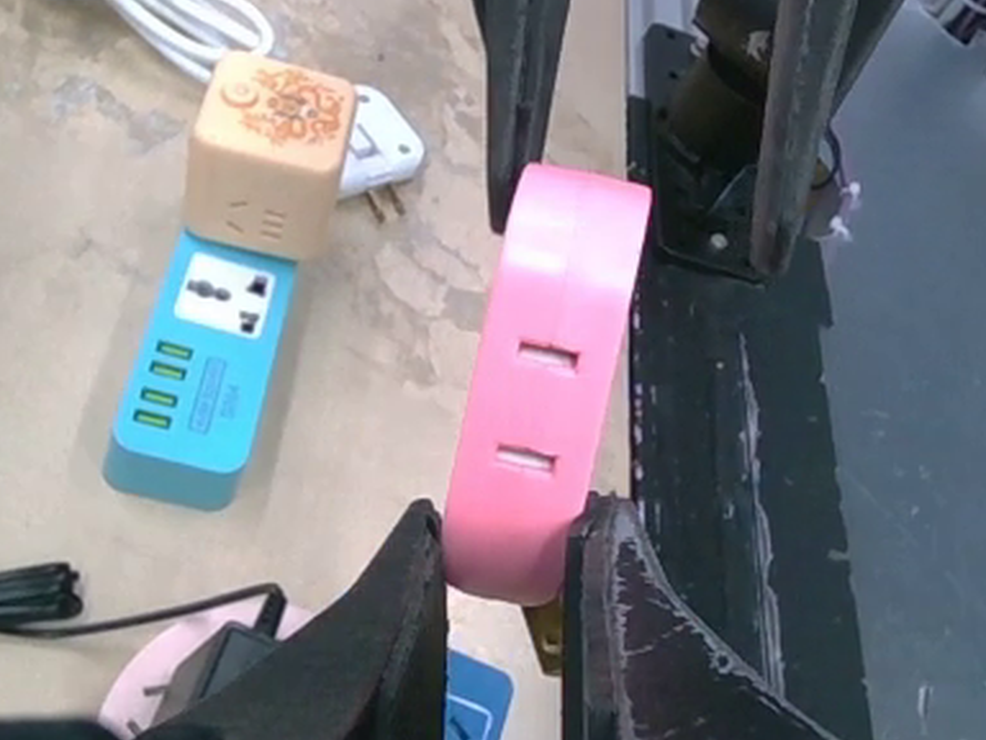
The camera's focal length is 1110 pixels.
width (the adapter at (204, 368)) (centimeters): 5
the adapter at (204, 368) depth (from camera) (centimeters): 42
